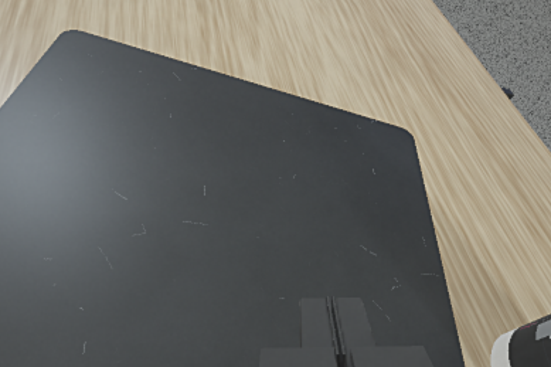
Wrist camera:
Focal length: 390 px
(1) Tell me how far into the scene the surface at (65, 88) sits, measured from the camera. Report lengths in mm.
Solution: 267
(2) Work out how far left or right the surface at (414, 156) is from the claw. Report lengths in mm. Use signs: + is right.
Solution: 96
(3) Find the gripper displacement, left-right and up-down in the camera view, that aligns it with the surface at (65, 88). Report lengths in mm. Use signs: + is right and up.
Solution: (-168, 76)
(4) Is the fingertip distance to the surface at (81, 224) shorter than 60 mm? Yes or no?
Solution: no
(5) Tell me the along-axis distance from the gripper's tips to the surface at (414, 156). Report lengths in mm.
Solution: 219
